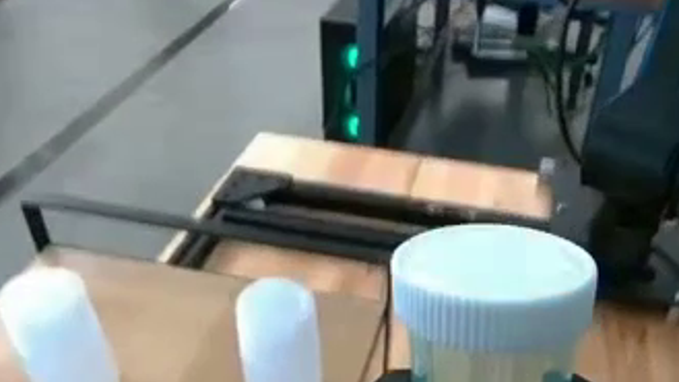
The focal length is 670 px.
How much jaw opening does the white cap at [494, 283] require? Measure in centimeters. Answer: roughly 2.7 centimeters
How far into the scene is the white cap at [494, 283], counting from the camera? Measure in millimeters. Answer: roughly 86 millimeters
